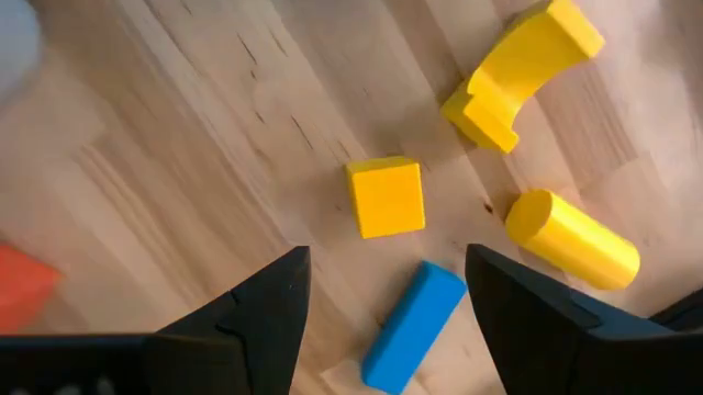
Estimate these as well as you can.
Which side of the blue bar, right or left as the camera sees it, would you poke so that it slides closer to the yellow cylinder located at x=571, y=238?
Left
Is it wrong to say the yellow cylinder located at x=571, y=238 isn't to the right of the blue bar?
Yes
If the gripper moved sideways into the yellow arch, which side of the gripper, right or left, would trail behind the contact, as the camera sees it?
Left
Viewed in portrait after a clockwise quarter-turn, does the yellow arch lie toward the top or bottom?
Bottom
A horizontal line sweeps up the photo from the bottom edge. Which of the yellow cylinder located at x=571, y=238 or the yellow arch does it touch first?
The yellow cylinder
